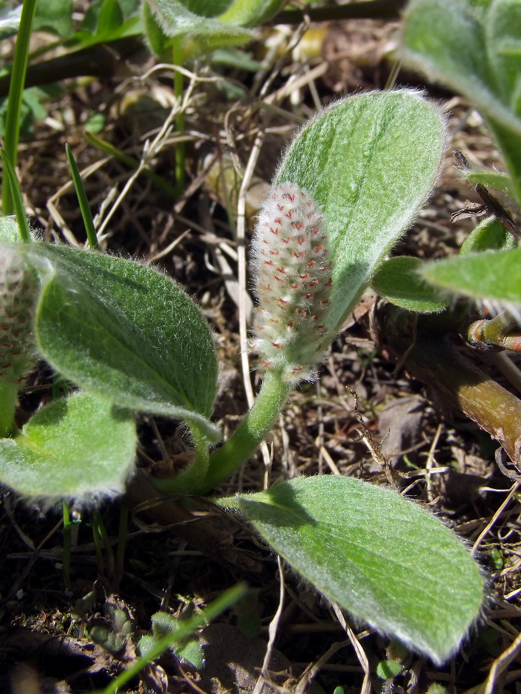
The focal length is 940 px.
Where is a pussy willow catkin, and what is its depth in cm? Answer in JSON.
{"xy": [292, 283], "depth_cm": 11.4}
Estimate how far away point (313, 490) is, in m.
0.119
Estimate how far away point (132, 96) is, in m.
0.176
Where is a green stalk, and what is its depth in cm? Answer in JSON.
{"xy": [180, 115], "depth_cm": 16.1}
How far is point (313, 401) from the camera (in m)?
0.149
